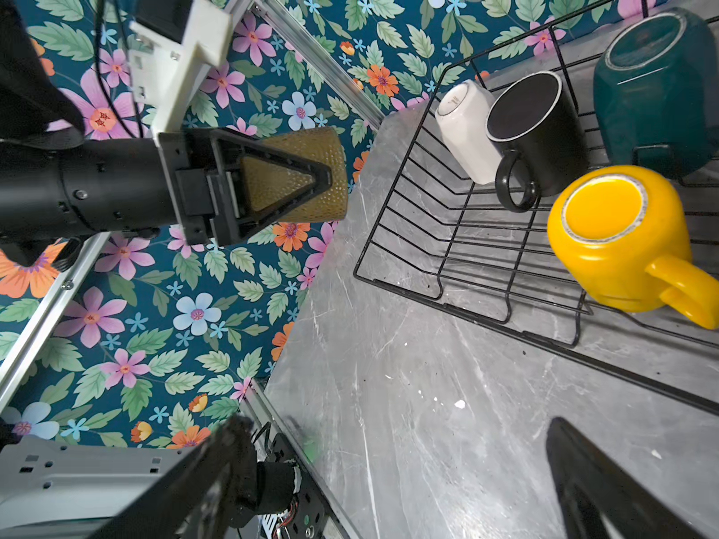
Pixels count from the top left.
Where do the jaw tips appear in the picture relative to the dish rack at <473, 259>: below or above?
Below

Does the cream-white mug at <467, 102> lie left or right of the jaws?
Right

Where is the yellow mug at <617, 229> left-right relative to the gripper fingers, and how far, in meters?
0.15 meters right

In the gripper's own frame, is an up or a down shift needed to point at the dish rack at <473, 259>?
Down

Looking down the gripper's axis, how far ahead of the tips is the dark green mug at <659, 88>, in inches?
7 inches

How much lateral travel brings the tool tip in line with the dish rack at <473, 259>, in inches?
5 inches right

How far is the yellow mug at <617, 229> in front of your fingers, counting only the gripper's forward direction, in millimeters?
124 millimeters

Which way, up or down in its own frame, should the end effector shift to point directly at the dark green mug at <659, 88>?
Up

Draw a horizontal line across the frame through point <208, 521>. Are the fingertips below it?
Nope

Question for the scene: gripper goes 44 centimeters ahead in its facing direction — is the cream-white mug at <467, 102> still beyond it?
Nope

